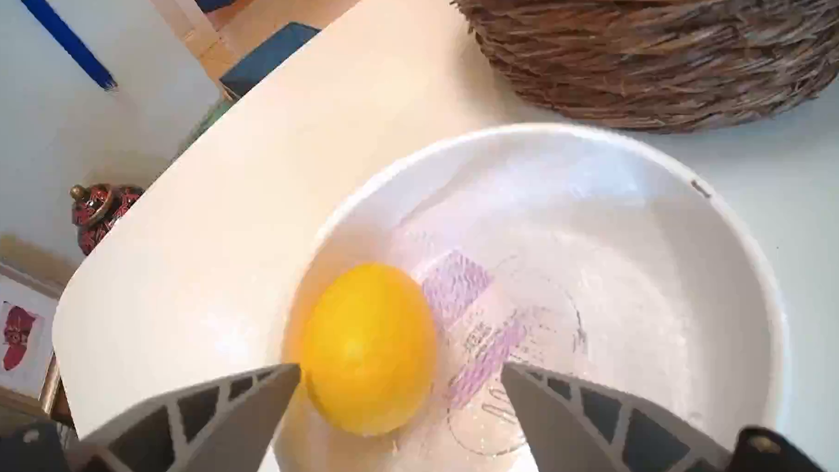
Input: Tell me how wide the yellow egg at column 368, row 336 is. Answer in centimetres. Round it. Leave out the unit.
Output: 4
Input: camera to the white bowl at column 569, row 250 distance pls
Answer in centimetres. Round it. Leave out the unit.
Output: 16
